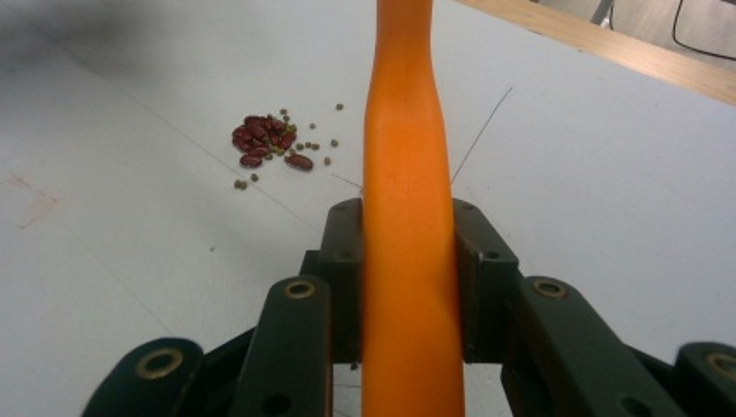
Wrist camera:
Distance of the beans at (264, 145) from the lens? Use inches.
10.3 inches.
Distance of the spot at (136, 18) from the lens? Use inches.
13.8 inches.
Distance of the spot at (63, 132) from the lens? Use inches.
10.5 inches.
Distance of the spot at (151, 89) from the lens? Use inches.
11.6 inches.
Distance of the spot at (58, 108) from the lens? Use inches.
11.0 inches.
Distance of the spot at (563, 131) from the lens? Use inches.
11.2 inches.
